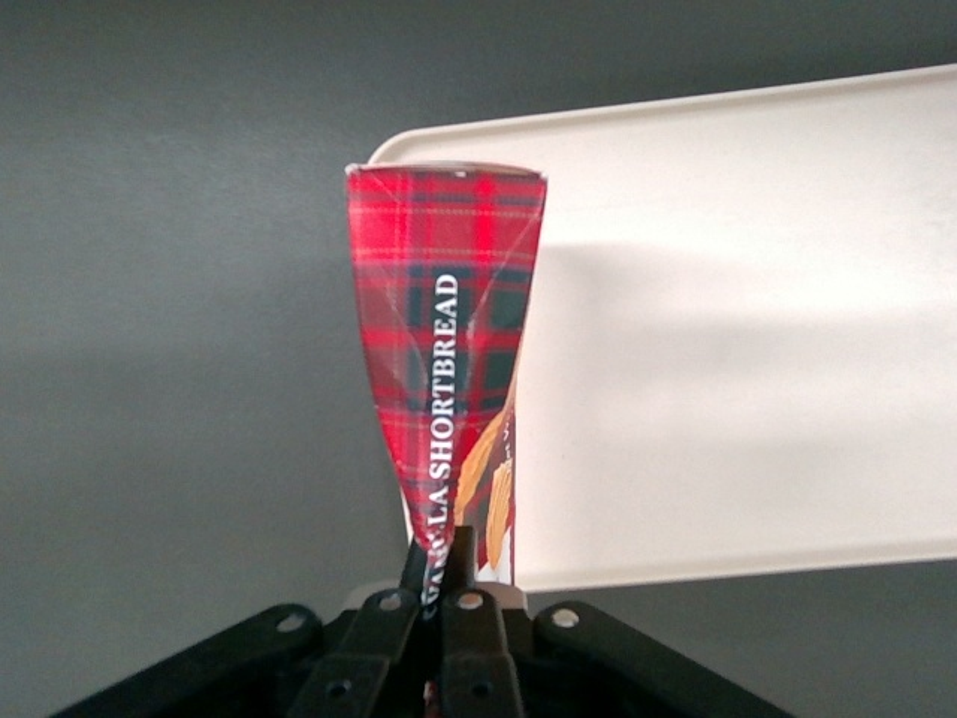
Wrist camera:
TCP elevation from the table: 17.8 cm
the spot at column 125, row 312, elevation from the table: 0.0 cm
